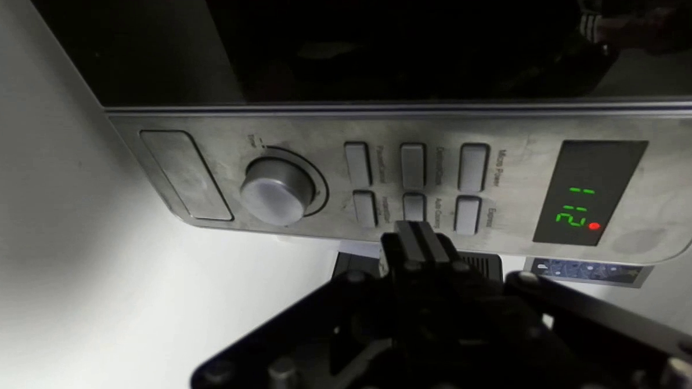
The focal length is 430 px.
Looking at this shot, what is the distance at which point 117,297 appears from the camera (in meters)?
0.21

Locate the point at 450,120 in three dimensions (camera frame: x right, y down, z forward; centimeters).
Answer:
(3.4, -2.4, 14.0)

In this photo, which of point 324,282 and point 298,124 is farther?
point 324,282

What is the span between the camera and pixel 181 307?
10.14 inches

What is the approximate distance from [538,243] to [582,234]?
16 millimetres

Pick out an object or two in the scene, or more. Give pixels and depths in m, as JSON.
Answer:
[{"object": "Auto Cooking button", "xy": [414, 206], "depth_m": 0.172}, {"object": "lit green display", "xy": [570, 217], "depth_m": 0.159}, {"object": "round knob", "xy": [276, 190], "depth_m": 0.171}]

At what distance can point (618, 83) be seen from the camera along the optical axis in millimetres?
121

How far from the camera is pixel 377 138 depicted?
0.15 m

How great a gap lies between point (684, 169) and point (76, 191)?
227 millimetres

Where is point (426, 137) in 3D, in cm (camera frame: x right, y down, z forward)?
(2.8, -2.0, 14.8)

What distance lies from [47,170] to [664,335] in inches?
8.21

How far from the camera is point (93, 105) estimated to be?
0.19 m

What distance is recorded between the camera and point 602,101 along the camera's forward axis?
12.5 cm

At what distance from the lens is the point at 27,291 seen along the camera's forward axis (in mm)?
165

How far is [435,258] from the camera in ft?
0.43

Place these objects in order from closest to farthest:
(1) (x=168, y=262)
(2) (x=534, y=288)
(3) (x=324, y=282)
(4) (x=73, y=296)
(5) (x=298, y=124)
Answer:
(2) (x=534, y=288) < (5) (x=298, y=124) < (4) (x=73, y=296) < (1) (x=168, y=262) < (3) (x=324, y=282)

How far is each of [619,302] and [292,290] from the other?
0.78m

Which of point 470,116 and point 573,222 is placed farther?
point 573,222
